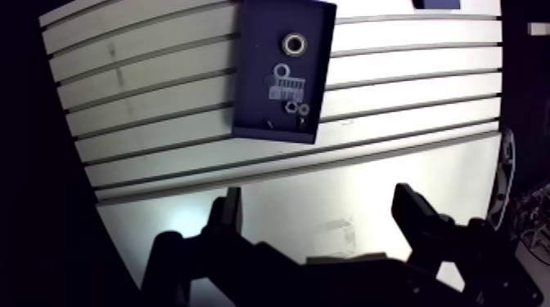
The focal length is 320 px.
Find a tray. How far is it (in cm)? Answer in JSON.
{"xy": [256, 77], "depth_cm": 44.5}
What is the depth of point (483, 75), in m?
0.460
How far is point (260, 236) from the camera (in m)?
0.557
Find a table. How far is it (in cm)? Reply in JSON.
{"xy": [155, 114], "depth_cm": 46.5}
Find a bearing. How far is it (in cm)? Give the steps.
Position in the image: (292, 42)
Endpoints: (281, 44), (306, 44)
Apparent size = 306 - 281 = 25 px
Physical size ≈ 3.5 cm
Distance from the camera = focal length · physical size / apparent size = 320 · 3.5 / 25 = 44.8 cm
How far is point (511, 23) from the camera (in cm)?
123.6
